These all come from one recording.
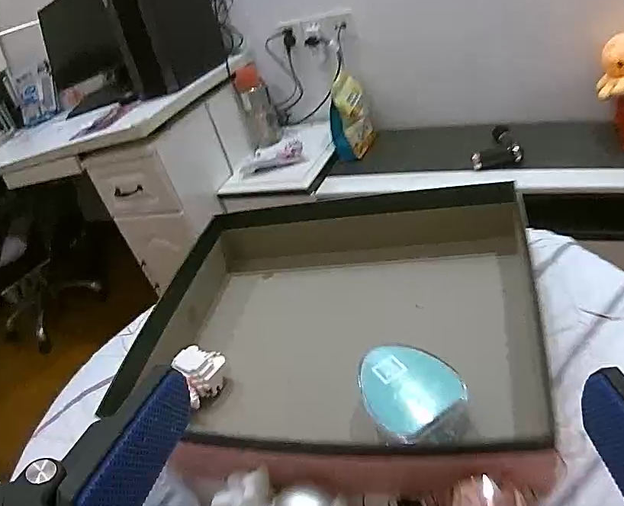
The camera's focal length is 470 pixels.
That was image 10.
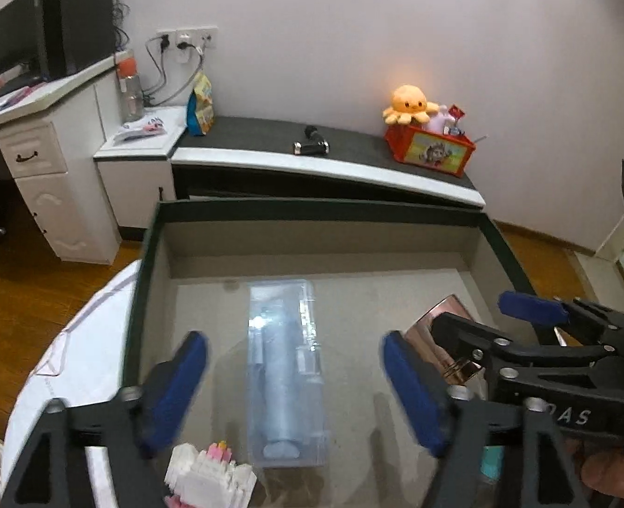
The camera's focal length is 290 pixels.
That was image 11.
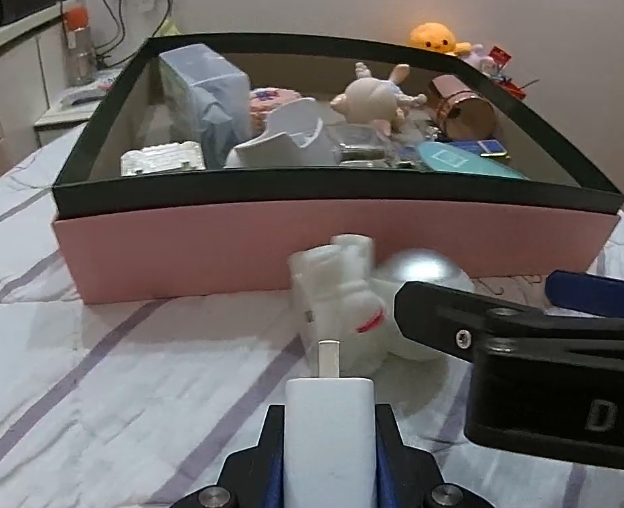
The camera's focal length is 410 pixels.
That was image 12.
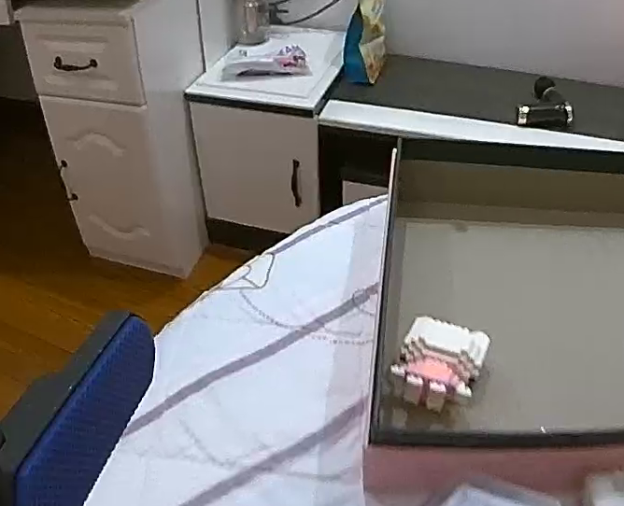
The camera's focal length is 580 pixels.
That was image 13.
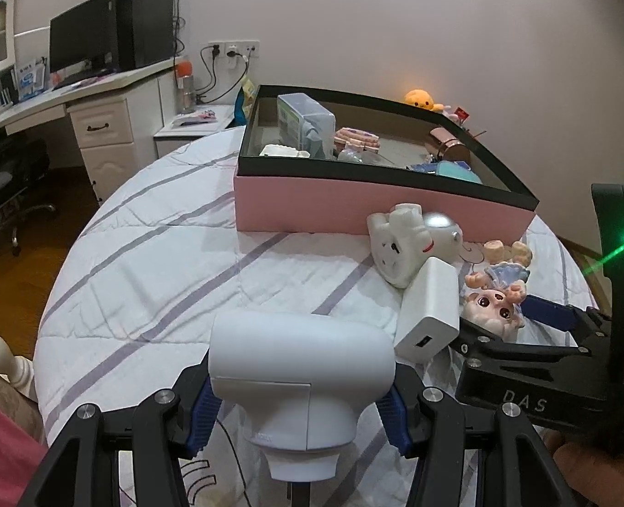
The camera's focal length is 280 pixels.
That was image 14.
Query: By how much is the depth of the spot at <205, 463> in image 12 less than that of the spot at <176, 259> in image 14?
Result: 55mm.
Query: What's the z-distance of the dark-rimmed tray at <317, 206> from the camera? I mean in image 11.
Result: 198mm.
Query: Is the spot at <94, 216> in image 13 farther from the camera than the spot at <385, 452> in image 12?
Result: Yes.
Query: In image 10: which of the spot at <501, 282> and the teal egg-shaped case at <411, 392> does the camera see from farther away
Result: The spot at <501, 282>.
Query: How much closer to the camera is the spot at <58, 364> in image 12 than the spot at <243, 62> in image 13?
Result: 1104mm.
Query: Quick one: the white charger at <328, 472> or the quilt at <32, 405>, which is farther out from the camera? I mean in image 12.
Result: The quilt.
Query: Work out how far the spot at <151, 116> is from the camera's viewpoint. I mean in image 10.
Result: 1079mm.
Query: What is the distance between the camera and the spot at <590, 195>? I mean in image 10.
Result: 902mm.
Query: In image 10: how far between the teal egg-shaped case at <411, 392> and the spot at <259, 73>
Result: 1391mm.
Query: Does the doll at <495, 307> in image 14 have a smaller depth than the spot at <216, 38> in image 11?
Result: Yes.
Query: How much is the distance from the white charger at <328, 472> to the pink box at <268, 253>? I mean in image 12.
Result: 94mm.
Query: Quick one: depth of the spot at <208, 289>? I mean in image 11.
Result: 194mm.
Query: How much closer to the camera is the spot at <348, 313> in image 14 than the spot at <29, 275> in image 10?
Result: 1516mm.
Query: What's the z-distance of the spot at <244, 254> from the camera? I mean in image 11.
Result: 211mm.
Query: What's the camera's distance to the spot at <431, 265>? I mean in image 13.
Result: 379mm.
